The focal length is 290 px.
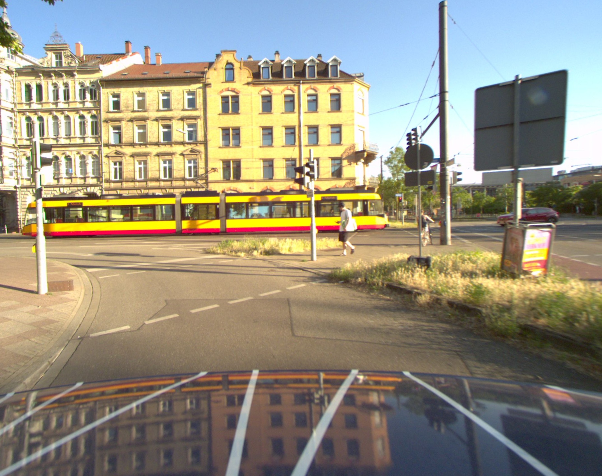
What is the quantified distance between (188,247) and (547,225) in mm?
31342

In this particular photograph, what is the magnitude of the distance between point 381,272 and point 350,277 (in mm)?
790

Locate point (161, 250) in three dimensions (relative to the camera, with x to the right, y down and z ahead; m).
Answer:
(-6.91, 0.64, 13.53)

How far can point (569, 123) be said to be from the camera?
5.69 metres

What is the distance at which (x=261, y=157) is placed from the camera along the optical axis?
29.6 m

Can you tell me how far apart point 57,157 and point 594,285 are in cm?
3824

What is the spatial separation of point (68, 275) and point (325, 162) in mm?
26218

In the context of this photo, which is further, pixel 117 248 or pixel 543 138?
pixel 117 248

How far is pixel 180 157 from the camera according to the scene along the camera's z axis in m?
28.4

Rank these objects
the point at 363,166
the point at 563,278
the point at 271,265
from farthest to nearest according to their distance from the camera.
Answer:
the point at 363,166
the point at 271,265
the point at 563,278

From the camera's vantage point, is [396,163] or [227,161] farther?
[396,163]

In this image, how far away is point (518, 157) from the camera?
234 inches

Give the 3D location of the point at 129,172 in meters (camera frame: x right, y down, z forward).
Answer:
(-17.94, -6.77, 27.77)

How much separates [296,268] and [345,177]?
23.7m

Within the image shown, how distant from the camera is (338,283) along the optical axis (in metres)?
6.66

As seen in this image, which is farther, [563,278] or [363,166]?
[363,166]

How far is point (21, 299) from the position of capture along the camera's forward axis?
5326 millimetres

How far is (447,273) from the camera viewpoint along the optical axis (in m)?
6.54

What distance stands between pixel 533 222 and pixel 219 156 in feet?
95.5

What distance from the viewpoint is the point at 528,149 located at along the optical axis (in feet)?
19.5

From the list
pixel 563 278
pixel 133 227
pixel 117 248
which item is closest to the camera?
pixel 563 278

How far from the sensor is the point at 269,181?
29.9 metres

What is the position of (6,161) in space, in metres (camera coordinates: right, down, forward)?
(-30.02, -7.68, 25.22)
